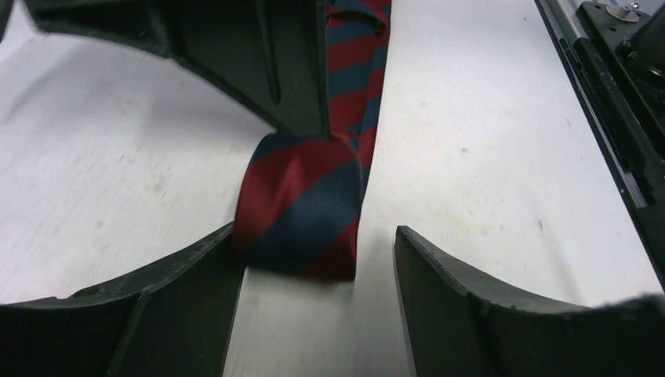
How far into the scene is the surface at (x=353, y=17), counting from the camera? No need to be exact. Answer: 25 centimeters
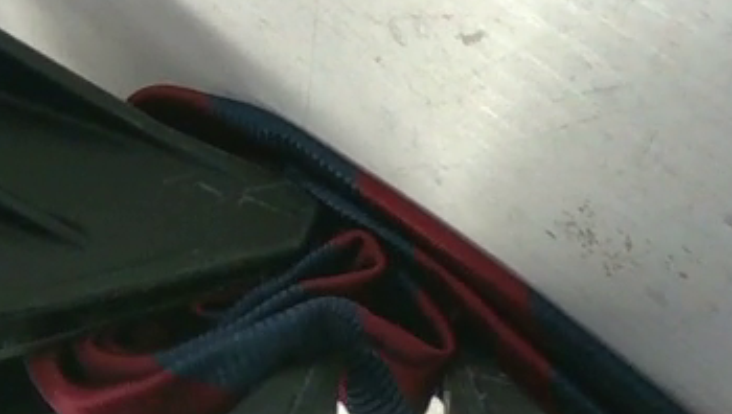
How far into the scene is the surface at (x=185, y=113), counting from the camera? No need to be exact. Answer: 16 centimeters
